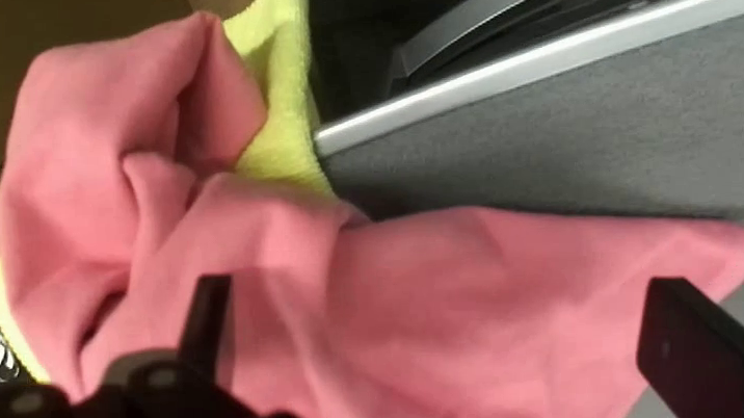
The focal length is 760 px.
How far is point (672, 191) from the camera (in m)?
0.192
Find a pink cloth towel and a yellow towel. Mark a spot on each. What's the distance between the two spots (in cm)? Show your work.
Pink cloth towel: at (433, 330), depth ≈ 17.5 cm
Yellow towel: at (267, 30), depth ≈ 26.3 cm
Difference in the image plane ≈ 9.8 cm
Depth difference = 26.3 - 17.5 = 8.8 cm
Straight-line distance = sqrt(difference in the image plane^2 + depth difference^2) = sqrt(9.8^2 + 8.8^2) = 13.2 cm
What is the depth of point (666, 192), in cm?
19.2
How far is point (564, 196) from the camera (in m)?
0.201
